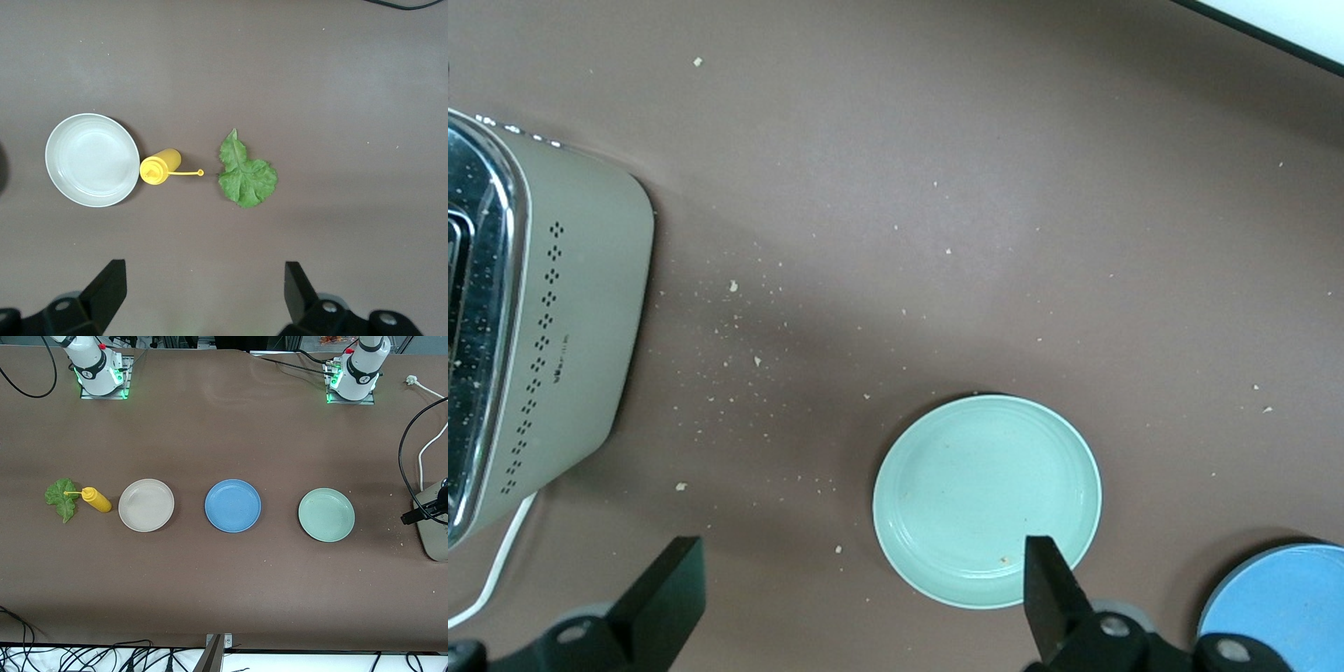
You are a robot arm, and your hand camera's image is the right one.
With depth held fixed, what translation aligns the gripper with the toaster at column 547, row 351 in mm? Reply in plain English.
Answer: Jog 199 mm to the left and 43 mm up.
